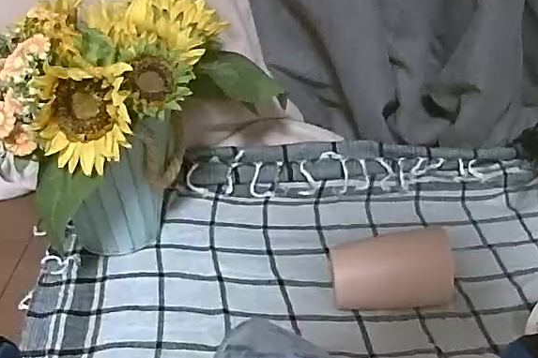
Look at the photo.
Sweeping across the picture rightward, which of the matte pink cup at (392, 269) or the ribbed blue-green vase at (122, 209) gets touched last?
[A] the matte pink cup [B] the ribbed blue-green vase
A
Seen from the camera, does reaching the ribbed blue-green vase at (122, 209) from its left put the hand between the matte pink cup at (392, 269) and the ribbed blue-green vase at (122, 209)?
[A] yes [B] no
B
